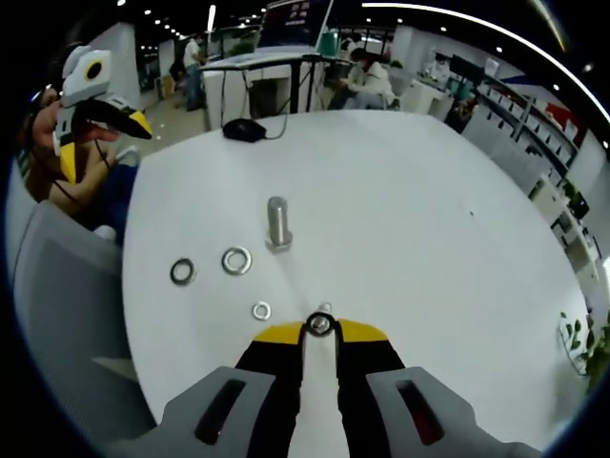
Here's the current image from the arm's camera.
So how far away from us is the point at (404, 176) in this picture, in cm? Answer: 35.6
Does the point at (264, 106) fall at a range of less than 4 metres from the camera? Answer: Yes
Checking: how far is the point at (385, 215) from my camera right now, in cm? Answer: 28.5
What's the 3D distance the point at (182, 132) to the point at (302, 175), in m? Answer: 2.683
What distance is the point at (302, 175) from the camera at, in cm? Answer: 32.3
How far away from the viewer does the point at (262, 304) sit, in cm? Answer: 19.2
